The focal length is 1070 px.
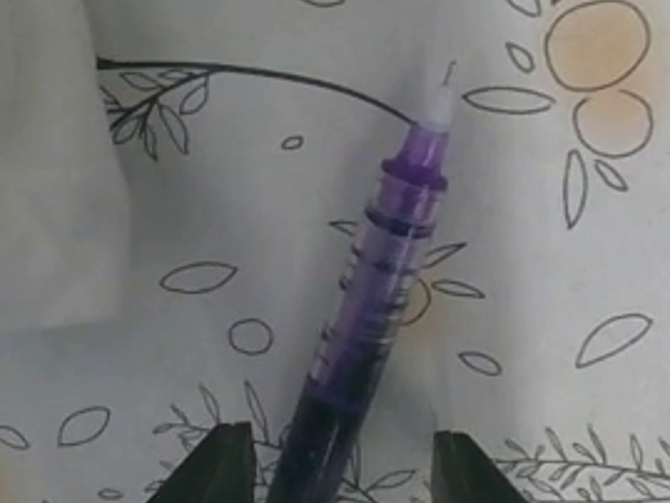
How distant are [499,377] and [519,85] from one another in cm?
4.0

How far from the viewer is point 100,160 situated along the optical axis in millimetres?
140

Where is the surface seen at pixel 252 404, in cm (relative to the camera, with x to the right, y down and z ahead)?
(-1.2, 2.3, 15.8)

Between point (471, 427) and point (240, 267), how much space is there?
40 mm

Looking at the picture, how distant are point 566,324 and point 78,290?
0.066 metres

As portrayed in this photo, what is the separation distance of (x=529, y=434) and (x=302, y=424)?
32 mm

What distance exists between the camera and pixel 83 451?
166 mm

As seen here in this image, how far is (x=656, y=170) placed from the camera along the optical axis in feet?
0.449

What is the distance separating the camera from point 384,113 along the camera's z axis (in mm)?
142

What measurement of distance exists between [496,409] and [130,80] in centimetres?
6.8

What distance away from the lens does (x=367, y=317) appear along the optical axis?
0.143 m

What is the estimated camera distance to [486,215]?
14.3 centimetres

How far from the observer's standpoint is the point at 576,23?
0.134 m

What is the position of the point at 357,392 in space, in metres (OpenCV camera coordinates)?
(0.003, 0.020, 0.148)

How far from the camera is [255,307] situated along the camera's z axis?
153 millimetres

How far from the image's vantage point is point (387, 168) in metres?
0.138

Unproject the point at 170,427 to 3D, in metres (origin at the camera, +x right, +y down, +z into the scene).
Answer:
(-0.025, 0.027, 0.162)

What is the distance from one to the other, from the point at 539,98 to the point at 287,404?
0.057 m
